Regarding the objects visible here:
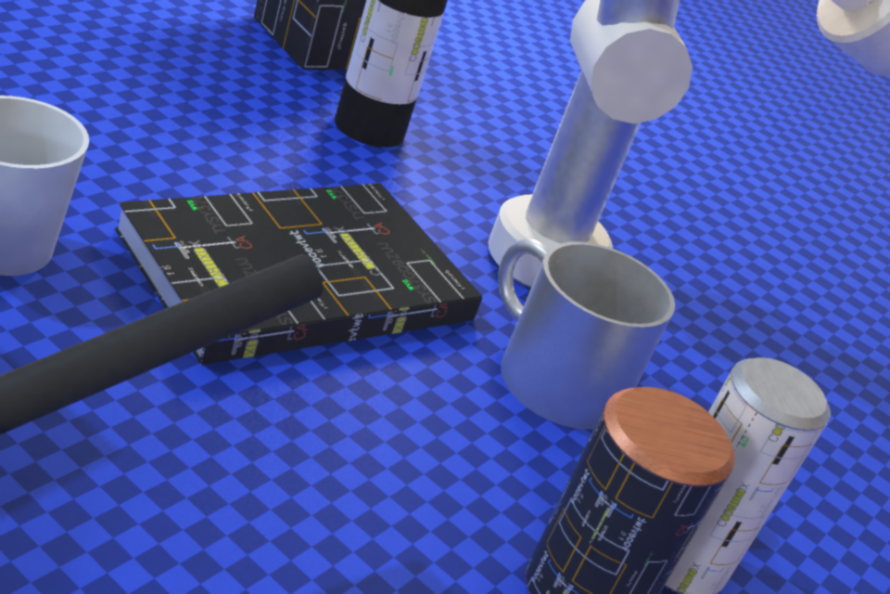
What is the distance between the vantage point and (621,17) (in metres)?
0.762

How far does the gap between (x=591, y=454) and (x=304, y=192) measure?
1.142 ft

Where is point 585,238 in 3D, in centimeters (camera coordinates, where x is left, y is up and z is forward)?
(-10.1, 4.2, 86.1)

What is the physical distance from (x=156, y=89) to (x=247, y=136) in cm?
8.5

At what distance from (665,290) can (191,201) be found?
31.2cm

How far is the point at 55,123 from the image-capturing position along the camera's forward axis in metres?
0.711

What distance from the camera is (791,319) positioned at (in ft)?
3.078

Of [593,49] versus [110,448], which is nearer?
[110,448]

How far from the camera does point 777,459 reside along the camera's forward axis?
59.3 centimetres

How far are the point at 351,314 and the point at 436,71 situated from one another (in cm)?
44.3

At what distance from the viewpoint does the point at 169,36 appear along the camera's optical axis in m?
1.015

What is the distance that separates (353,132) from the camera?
0.961 m

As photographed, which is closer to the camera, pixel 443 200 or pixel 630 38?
pixel 630 38

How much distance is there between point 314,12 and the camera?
101.1 cm

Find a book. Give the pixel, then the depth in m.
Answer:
[323,225], 0.810 m

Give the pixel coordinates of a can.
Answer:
(767, 460)

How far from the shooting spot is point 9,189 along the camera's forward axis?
2.161ft

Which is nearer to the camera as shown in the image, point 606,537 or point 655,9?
point 606,537

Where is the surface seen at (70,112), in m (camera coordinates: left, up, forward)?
(0.272, 0.134, 0.870)
